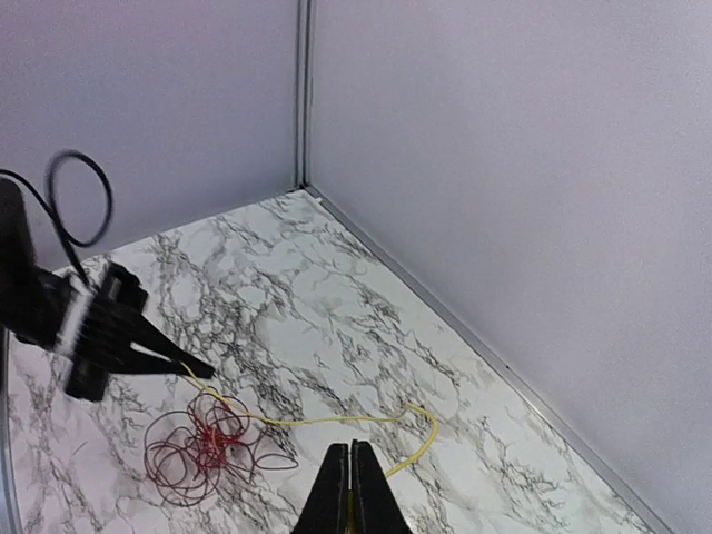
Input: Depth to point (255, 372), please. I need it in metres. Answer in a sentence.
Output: The camera is 0.516m from point (255, 372).
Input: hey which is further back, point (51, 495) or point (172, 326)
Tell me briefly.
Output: Looks like point (172, 326).
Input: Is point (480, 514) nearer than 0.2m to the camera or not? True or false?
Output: False.
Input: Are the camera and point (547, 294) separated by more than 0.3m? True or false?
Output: True.
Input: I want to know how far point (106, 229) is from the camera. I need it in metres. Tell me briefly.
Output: 0.719m from the camera.
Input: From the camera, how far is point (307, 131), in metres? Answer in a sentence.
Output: It's 0.862m away.
